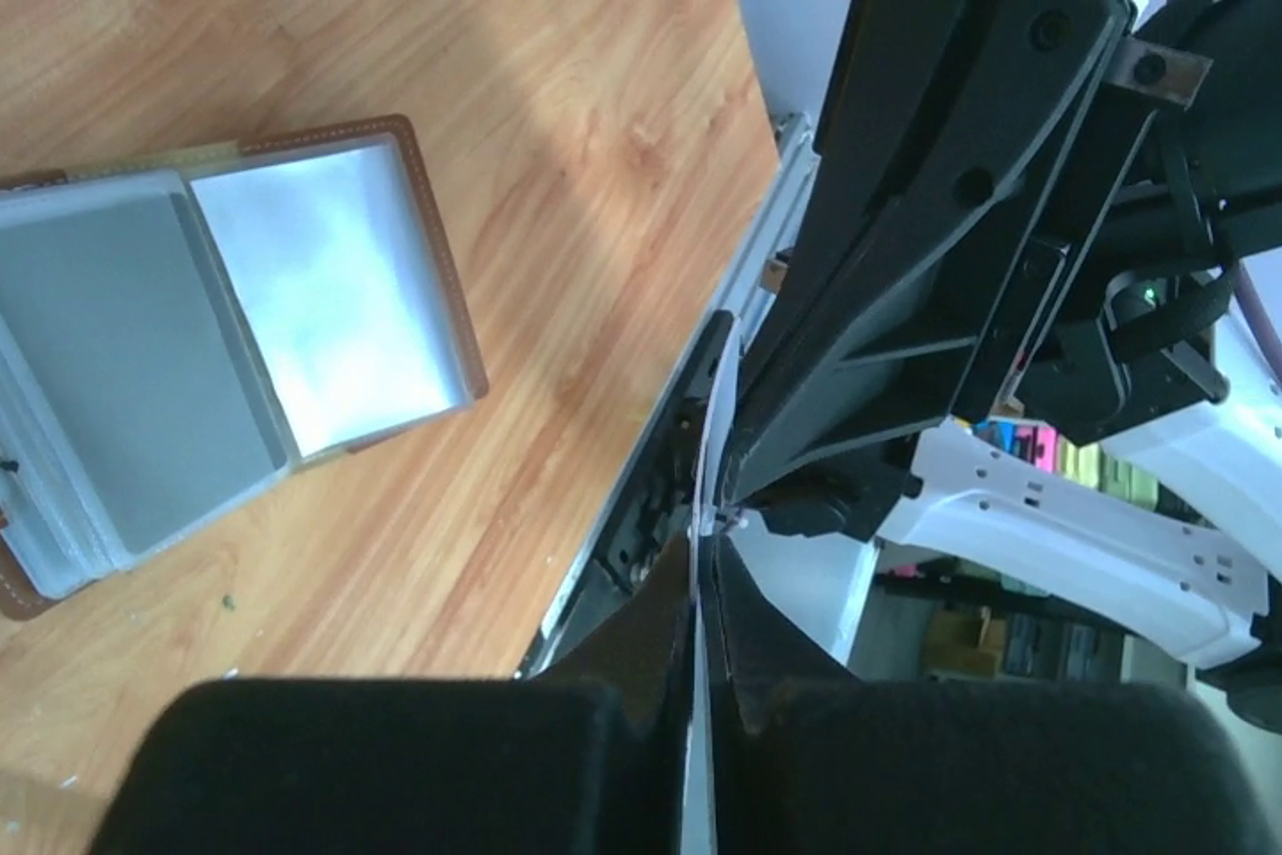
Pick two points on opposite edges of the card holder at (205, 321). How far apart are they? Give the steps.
True span ~ 9.9 cm
Edge pixels: (138, 159), (236, 504)
Span in the image = sqrt((236 - 138)**2 + (504 - 159)**2) = 359 px
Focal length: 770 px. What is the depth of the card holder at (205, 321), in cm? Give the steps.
Distance from the camera = focal length * true span / span in the image = 770 * 9.9 / 359 = 21.2 cm
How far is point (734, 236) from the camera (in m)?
0.54
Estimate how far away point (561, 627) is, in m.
0.41
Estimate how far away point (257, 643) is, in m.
0.26
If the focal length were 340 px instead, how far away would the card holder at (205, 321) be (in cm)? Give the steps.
Distance from the camera = focal length * true span / span in the image = 340 * 9.9 / 359 = 9.4 cm
